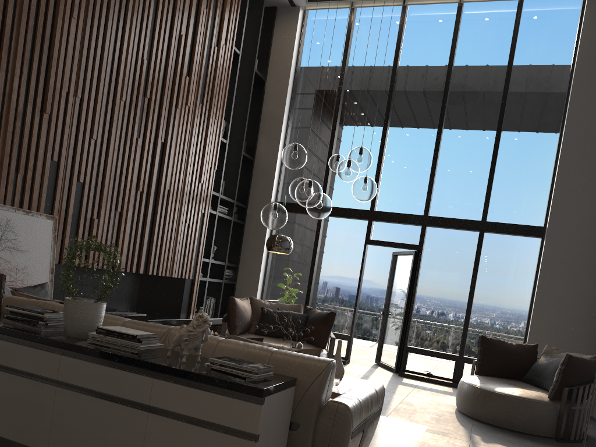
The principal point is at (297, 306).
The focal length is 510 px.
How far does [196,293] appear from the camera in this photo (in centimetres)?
741

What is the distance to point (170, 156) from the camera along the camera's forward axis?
634cm

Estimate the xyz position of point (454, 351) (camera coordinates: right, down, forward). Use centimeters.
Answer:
(241, 70, 783)

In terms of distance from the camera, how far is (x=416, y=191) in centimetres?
806

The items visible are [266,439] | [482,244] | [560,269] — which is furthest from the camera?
[482,244]

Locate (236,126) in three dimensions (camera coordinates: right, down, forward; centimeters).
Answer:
(-102, -296, 835)

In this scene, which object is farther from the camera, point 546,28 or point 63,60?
point 546,28

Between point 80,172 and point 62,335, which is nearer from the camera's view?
point 62,335

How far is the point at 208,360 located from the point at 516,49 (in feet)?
24.6

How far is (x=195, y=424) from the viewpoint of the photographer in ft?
7.67

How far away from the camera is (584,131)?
7.01 metres

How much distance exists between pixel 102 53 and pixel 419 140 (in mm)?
4884

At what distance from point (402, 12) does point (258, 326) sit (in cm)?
552

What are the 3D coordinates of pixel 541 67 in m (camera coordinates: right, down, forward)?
(3.56, -3.50, 7.45)

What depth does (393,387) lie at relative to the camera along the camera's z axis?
681 centimetres

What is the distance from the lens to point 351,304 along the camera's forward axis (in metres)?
8.41

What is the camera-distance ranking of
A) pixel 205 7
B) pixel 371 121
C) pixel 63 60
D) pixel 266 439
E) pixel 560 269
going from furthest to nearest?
pixel 371 121
pixel 560 269
pixel 205 7
pixel 63 60
pixel 266 439

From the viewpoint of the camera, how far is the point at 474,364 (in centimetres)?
641

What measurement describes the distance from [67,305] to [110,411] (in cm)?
65

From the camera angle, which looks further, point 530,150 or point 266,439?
point 530,150

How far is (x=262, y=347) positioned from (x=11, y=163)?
10.3ft

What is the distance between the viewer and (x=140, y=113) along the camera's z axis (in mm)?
5743

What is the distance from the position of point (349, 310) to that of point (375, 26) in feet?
15.3
